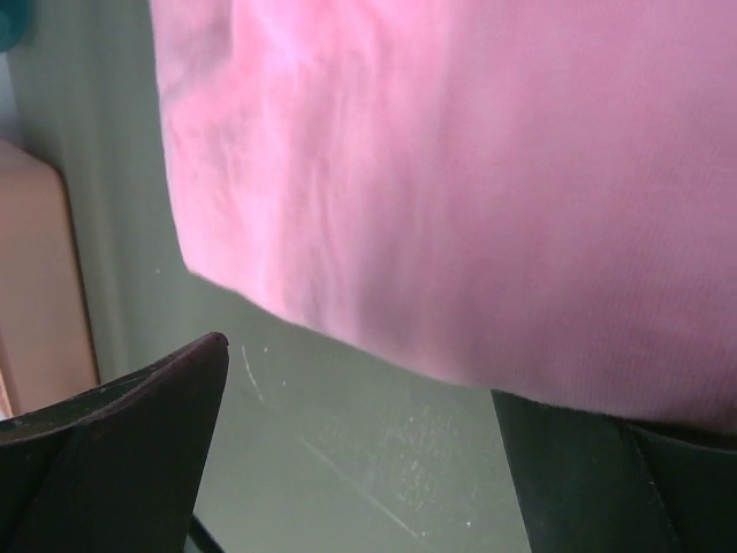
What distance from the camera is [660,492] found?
0.210 feet

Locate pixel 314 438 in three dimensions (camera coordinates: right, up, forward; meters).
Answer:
(-0.028, -0.083, 0.237)

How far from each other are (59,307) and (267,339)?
0.335 metres

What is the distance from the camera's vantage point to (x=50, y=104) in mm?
402

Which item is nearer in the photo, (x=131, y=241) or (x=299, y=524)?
(x=299, y=524)

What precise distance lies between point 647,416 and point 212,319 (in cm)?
25.1

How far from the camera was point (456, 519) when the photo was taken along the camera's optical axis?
0.182 metres

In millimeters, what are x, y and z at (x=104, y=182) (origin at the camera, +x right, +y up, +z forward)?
(-210, 78, 355)

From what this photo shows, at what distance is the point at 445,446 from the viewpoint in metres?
0.177

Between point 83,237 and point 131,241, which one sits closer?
point 131,241

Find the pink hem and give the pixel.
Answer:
(461, 173)

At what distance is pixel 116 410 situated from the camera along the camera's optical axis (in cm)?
8.3

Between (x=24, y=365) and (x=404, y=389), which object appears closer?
(x=404, y=389)

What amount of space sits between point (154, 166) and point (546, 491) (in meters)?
0.284

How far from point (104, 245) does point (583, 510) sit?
16.31 inches

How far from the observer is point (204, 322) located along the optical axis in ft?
0.959

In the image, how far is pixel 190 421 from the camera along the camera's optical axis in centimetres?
11.6

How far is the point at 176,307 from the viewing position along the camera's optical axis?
0.316m
